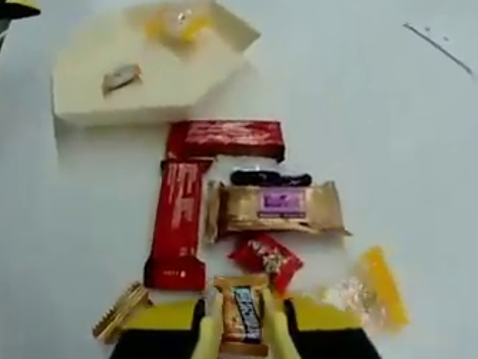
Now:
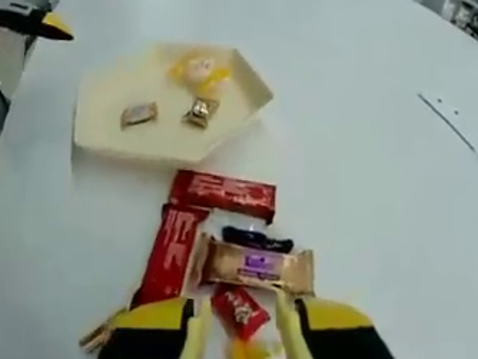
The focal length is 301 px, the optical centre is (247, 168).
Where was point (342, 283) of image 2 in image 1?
[371, 214]
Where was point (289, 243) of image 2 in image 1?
[307, 178]
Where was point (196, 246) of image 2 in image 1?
[206, 197]
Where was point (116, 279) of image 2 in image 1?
[122, 251]
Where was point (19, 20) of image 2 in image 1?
out of view
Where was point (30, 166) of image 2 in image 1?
[14, 154]
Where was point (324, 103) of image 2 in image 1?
[312, 40]
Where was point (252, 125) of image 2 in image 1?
[241, 66]
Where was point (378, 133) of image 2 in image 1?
[373, 62]
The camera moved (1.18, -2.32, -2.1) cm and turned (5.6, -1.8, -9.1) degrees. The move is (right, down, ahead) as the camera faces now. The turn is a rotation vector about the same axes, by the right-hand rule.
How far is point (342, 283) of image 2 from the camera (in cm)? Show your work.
Match in image 1: (371, 214)
Lens distortion: too large to triangulate
Depth by eye ≈ 20.4 cm
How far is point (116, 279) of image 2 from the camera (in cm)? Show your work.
Match in image 1: (122, 251)
Lens distortion: too large to triangulate
Depth by eye ≈ 19.4 cm
